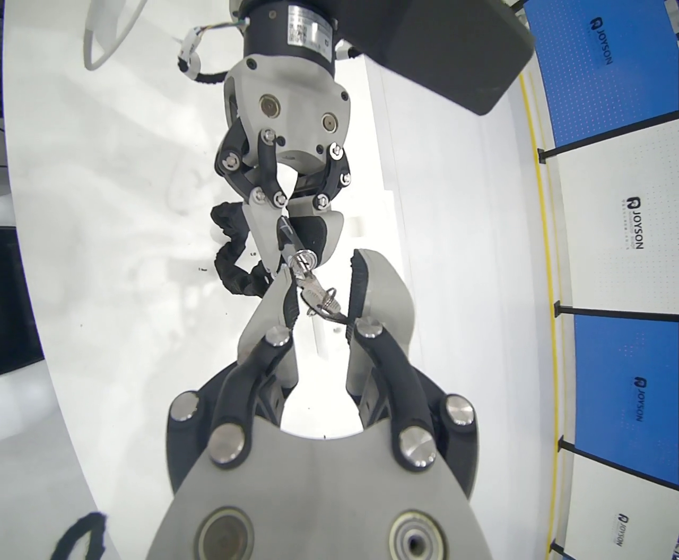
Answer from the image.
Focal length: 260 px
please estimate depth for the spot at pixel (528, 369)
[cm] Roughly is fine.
208

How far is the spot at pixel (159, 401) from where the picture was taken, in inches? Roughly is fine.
14

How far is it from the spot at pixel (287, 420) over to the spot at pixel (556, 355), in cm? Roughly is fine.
303

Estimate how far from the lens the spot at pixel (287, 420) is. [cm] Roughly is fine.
46

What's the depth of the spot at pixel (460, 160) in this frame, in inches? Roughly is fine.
68

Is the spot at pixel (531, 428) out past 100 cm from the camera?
Yes

